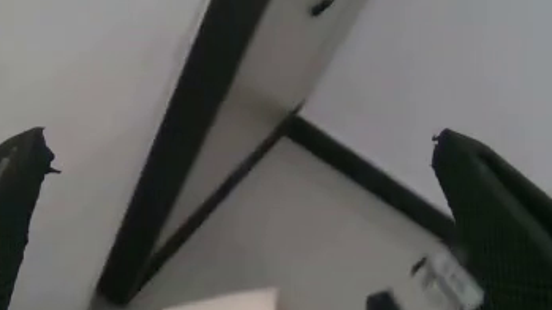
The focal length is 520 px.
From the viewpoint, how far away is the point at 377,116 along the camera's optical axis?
1.284 meters

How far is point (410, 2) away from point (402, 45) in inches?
3.62

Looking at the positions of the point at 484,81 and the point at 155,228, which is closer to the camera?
the point at 155,228

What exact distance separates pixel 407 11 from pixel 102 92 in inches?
35.19

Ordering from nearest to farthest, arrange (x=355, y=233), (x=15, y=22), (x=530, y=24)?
(x=15, y=22) → (x=530, y=24) → (x=355, y=233)

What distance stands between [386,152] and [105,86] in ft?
3.255

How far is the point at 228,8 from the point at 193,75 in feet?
0.283

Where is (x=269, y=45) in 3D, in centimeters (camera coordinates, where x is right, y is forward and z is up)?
(-1.1, 67.2, 14.0)

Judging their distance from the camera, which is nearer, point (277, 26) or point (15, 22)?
point (15, 22)

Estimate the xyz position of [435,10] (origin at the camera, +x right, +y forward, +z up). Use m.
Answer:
(0.325, 1.136, 0.300)

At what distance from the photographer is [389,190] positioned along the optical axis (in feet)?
4.418

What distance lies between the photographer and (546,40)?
1092 mm

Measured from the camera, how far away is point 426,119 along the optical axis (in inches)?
49.21

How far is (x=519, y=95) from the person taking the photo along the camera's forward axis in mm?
1159

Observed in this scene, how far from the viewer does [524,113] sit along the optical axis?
117.2 cm

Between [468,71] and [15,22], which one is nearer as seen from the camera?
[15,22]

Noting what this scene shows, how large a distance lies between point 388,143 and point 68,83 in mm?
1039

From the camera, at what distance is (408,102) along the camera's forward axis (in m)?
1.242

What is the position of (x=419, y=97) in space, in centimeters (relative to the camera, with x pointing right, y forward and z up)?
(31.8, 123.1, 13.0)

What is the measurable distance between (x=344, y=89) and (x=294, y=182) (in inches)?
10.70

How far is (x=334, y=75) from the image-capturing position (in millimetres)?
1274

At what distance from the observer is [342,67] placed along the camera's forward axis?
1.258m

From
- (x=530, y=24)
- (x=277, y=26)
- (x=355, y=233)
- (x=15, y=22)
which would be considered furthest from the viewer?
(x=355, y=233)
